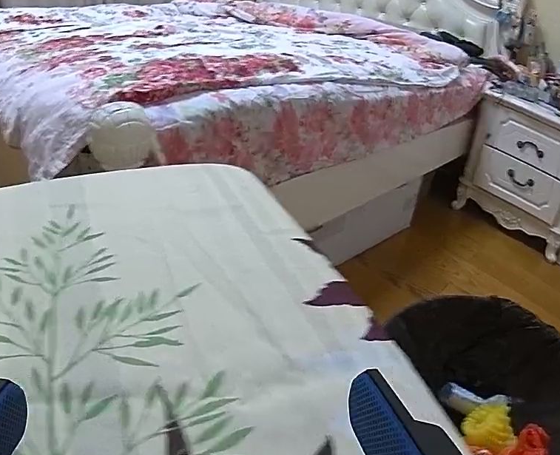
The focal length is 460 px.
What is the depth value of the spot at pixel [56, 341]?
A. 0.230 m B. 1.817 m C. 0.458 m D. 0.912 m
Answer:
A.
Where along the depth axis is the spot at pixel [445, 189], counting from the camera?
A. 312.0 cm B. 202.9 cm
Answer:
B.
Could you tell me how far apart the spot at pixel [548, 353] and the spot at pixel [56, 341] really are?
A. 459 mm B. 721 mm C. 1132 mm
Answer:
A.
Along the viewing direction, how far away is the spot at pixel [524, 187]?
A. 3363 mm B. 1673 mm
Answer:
B.
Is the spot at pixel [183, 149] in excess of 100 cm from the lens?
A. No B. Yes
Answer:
A.
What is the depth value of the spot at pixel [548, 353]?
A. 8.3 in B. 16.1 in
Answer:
B.
